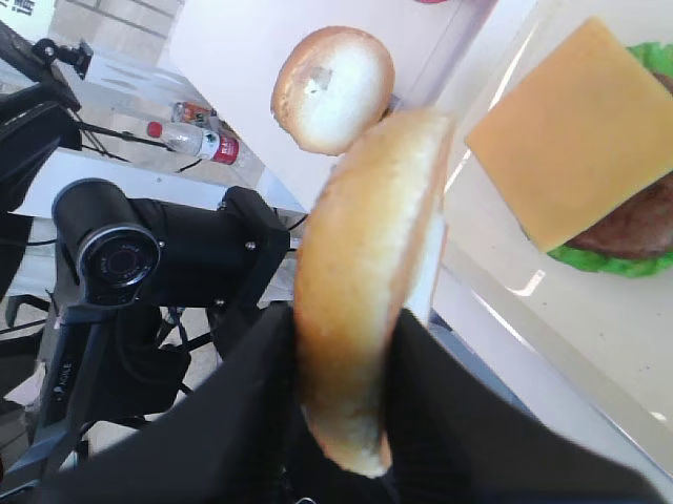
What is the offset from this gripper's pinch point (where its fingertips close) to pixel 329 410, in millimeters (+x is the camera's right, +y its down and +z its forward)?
(-2, 13, -10)

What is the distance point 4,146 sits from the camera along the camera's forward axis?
33.4 centimetres

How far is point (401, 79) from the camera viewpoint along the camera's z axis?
399mm

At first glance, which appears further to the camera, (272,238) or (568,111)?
(272,238)

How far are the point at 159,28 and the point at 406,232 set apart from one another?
10.373 ft

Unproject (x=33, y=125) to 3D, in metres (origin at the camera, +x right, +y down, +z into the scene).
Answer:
(-0.201, -0.072, 0.340)

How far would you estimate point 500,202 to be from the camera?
1.093ft

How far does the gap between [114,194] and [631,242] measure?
15.60 inches

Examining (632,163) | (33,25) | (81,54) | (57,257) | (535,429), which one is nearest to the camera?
(535,429)

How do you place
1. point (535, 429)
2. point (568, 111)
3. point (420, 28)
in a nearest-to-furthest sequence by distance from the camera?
point (535, 429) → point (568, 111) → point (420, 28)

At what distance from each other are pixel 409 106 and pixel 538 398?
220mm

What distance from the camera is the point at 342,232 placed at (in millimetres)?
103

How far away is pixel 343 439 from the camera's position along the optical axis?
0.114 metres

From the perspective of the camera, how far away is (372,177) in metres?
0.106

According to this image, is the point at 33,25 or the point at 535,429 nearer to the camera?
the point at 535,429

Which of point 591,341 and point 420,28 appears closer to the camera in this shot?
point 591,341

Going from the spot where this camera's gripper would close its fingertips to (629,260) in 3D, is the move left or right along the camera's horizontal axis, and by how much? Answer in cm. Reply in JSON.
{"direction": "right", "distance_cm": 14.3}

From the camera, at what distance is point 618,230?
0.244 meters

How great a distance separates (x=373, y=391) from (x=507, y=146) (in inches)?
8.16

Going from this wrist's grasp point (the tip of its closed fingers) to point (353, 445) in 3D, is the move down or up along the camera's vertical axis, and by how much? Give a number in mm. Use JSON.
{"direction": "down", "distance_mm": 22}

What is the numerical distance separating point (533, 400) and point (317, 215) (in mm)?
251

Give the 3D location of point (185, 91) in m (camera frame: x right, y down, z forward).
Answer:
(-0.383, -0.359, 1.285)

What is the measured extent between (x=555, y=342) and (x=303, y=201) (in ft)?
0.852

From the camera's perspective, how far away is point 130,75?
118.7 centimetres

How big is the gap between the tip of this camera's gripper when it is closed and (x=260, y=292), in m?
0.412

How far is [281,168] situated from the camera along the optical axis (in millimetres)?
508

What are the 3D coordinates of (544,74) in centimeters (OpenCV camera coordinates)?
(10.6, -8.4, 26.8)
